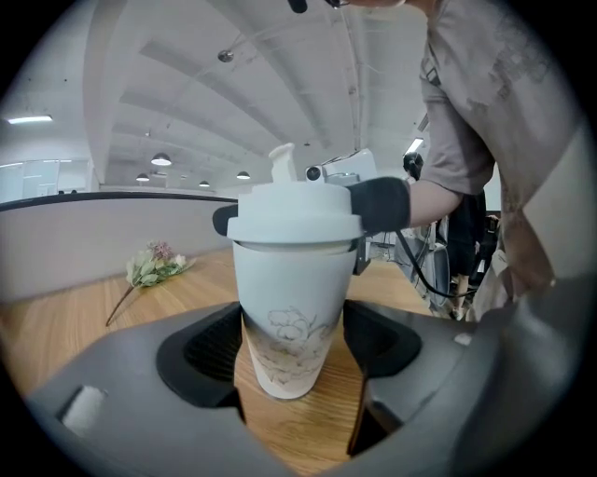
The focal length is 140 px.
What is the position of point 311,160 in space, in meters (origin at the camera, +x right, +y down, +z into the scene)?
(0.687, -3.196, 5.438)

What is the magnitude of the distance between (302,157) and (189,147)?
4573 millimetres

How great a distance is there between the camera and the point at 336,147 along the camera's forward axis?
481.8 cm

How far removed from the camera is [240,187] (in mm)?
6429

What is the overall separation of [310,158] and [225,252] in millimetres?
5932

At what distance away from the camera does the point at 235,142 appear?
444.2 cm

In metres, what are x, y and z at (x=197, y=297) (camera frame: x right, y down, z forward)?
(-0.216, 0.136, 0.260)

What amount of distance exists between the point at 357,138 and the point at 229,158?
17.808 feet

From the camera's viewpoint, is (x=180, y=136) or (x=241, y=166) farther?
(x=241, y=166)

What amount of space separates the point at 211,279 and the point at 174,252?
0.273 m

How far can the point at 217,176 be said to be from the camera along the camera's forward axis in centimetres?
662.8

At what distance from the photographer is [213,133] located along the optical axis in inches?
143.01

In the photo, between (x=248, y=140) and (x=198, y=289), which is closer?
(x=198, y=289)

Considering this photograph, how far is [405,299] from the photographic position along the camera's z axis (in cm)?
29.2

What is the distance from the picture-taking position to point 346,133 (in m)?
3.808

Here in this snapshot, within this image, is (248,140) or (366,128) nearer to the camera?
(366,128)

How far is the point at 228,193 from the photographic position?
6698mm

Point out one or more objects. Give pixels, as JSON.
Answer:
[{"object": "bottle", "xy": [290, 318]}]
